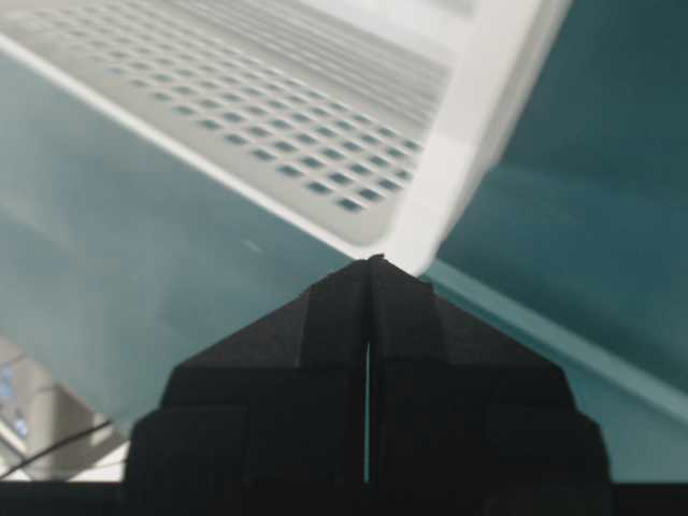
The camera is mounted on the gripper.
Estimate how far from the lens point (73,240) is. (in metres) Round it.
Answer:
Looks like 0.54 metres.
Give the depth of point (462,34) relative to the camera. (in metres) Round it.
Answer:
Approximately 0.33 metres.
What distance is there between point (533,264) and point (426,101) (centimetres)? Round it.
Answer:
Roughly 10 centimetres in a straight line.
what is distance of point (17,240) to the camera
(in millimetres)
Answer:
Roughly 579 millimetres.
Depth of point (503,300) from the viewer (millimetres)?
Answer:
Point (503,300) sits about 356 millimetres away.
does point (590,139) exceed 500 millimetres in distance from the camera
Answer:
No.
